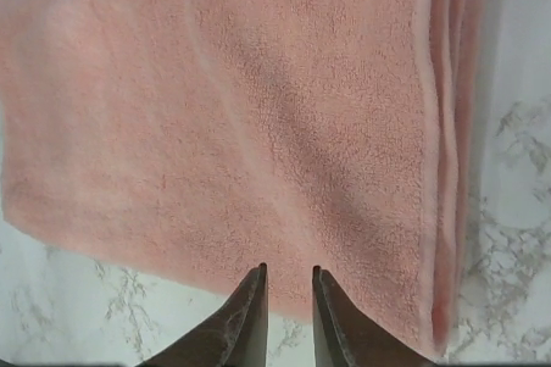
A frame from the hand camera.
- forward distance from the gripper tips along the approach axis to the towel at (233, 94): 11.4 cm
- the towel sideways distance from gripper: 2.8 cm left
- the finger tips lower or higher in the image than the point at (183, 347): higher
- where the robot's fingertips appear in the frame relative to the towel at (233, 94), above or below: below
